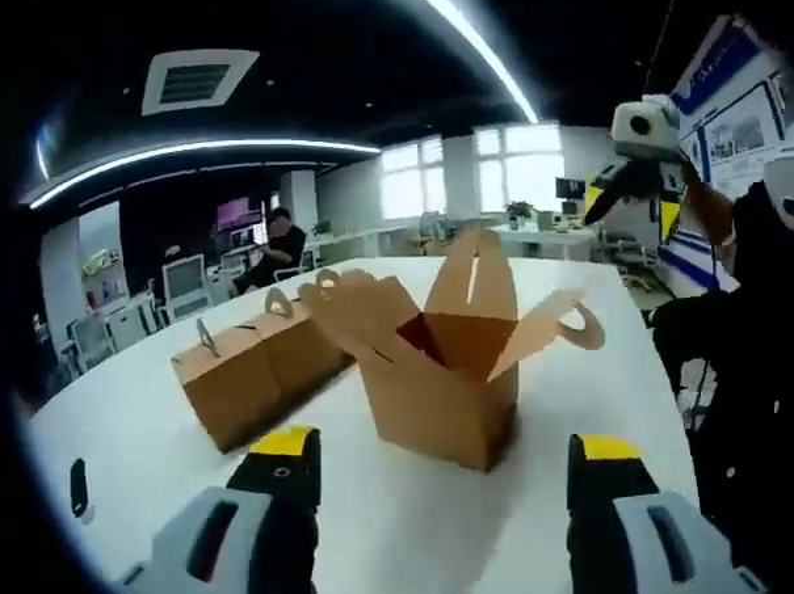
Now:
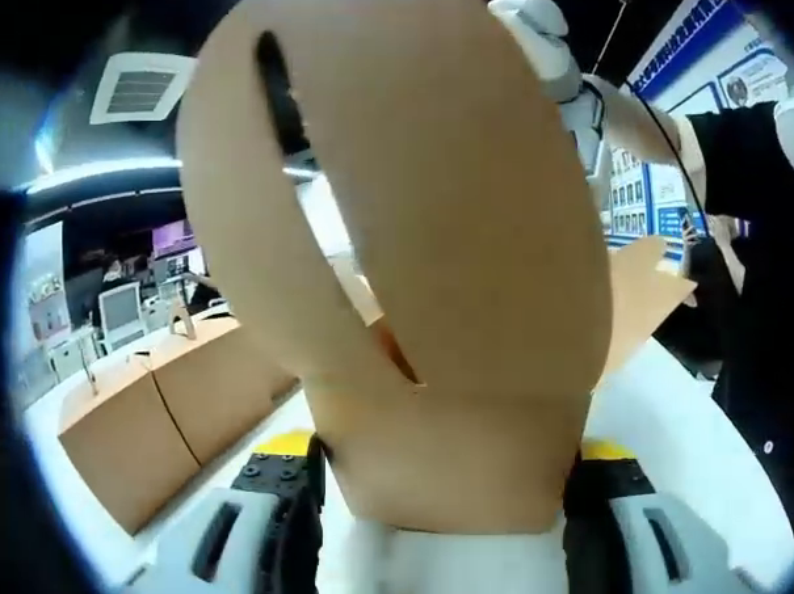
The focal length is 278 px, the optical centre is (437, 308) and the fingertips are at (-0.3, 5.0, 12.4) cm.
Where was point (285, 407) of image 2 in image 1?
[351, 368]
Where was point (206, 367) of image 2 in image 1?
[301, 337]
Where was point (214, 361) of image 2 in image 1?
[307, 333]
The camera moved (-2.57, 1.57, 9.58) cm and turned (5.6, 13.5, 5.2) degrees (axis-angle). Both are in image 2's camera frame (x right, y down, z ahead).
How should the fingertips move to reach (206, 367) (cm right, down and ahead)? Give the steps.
Match in image 1: (301, 337)
Lens distortion: too large to triangulate
Estimated depth ≈ 14.8 cm
Right of the camera ≈ -17.0 cm
Down from the camera ≈ 4.3 cm
Offset = (right, down, depth) - fingertips = (-17.0, 4.3, 14.8) - (-0.3, 5.0, 12.4) = (-16.7, -0.7, 2.4) cm
Between the fingers? no
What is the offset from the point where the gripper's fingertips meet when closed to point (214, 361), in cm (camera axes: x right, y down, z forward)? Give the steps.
Match in image 1: (307, 333)
Lens distortion: too large to triangulate
Estimated depth ≈ 15.7 cm
Right of the camera ≈ -16.9 cm
Down from the camera ≈ 4.0 cm
Offset = (right, down, depth) - fingertips = (-16.9, 4.0, 15.7) - (-0.3, 5.0, 12.4) = (-16.6, -1.0, 3.3) cm
Between the fingers? no
